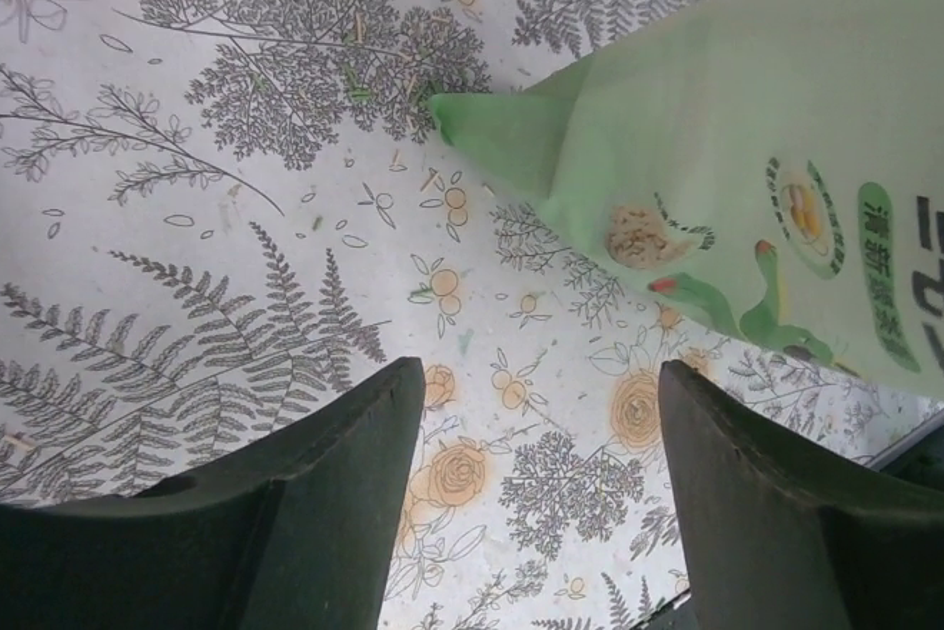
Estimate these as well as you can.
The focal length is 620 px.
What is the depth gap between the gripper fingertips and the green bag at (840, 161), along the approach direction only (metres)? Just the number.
0.020
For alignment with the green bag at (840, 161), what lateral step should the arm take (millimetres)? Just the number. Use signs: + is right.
62
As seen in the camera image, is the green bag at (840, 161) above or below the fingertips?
above
